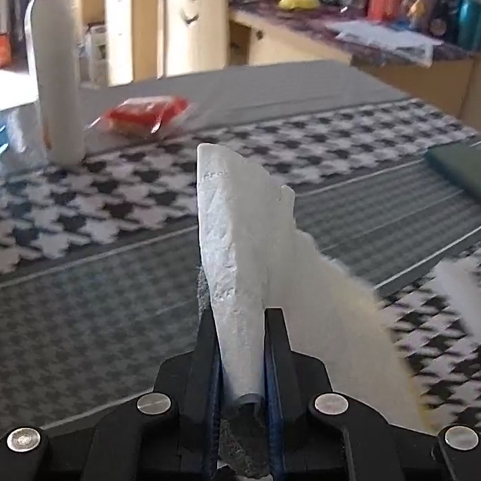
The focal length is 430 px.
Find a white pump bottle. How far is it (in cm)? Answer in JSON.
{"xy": [55, 71], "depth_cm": 29.4}
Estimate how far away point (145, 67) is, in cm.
181.8
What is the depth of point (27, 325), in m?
0.212
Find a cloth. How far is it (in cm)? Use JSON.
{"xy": [238, 243], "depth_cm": 13.6}
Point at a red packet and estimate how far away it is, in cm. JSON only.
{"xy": [145, 116], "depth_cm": 38.1}
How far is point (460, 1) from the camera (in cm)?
95.3
